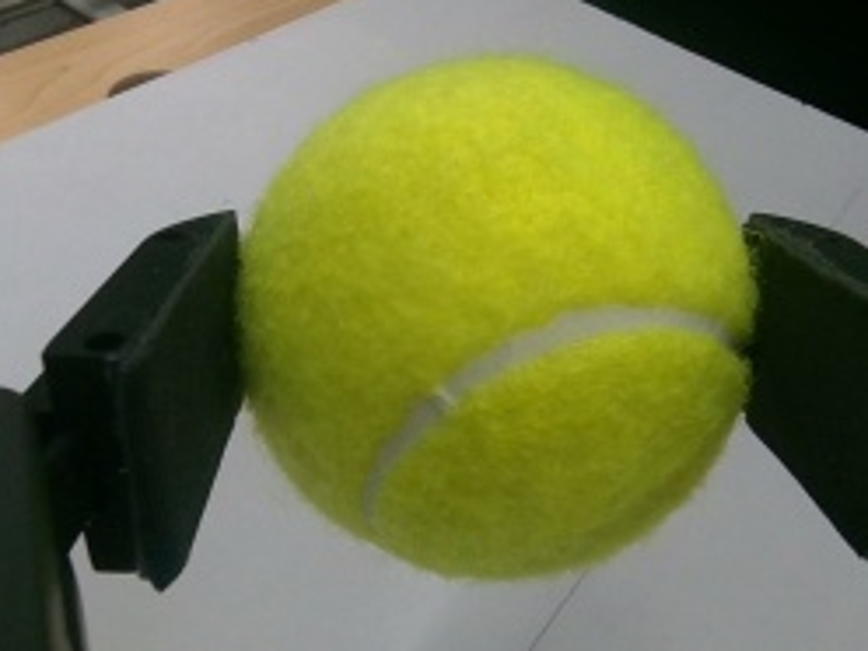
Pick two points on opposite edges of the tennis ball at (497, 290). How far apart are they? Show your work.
Actual size ~ 5.5 cm
Edges: (497, 57), (497, 575)
Apparent size = 575 - 57 = 518 px
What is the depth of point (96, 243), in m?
0.296
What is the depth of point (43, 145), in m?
0.334
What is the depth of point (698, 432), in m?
0.077
